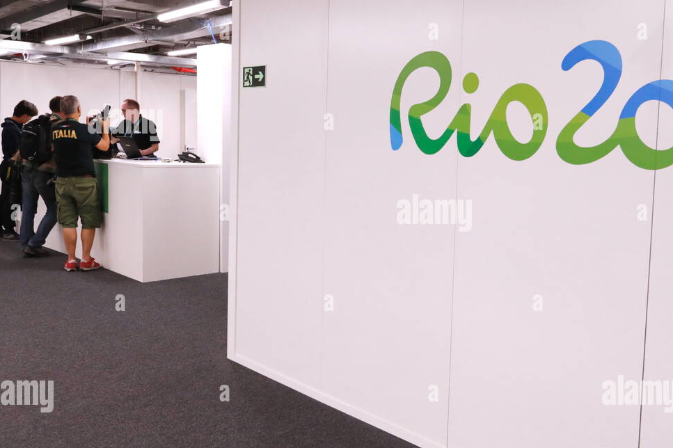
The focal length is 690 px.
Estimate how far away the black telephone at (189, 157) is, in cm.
689.8
